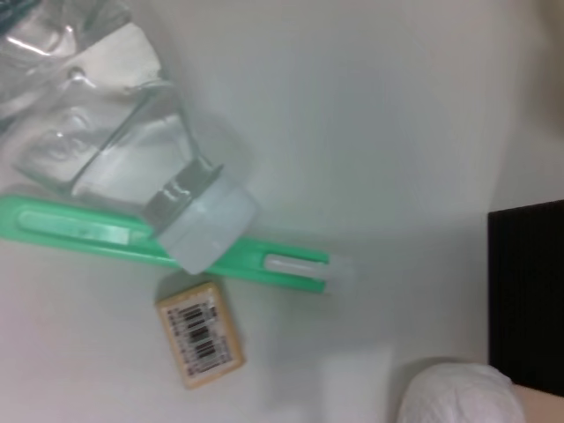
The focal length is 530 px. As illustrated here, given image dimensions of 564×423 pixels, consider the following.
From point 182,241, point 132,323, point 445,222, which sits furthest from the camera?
point 445,222

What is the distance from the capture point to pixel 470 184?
233 millimetres

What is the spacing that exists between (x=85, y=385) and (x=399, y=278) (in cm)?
12.4

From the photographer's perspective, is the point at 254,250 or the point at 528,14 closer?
the point at 254,250

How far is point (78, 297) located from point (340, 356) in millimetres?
99

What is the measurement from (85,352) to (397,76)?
0.163m

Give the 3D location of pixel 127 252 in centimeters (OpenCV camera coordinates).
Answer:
(-5.5, 1.4, 18.5)

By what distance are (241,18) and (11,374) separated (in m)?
0.152

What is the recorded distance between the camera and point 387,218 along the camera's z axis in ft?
0.722

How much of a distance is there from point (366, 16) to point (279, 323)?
13.2 centimetres

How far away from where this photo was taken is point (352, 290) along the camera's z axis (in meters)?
0.213

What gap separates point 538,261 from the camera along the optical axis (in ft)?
0.665

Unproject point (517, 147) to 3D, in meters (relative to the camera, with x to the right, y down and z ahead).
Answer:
(0.103, -0.029, 0.241)

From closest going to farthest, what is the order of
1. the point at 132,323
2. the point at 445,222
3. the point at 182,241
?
the point at 182,241 → the point at 132,323 → the point at 445,222

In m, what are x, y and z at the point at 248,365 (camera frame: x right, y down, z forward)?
(-0.014, 0.057, 0.199)

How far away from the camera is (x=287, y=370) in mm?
203

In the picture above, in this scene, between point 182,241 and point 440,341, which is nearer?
point 182,241

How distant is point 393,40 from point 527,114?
72 mm

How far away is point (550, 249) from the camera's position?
197 millimetres

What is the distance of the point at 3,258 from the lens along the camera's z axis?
0.179 m

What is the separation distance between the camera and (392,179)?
0.730ft

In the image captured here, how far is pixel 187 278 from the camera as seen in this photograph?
0.195m
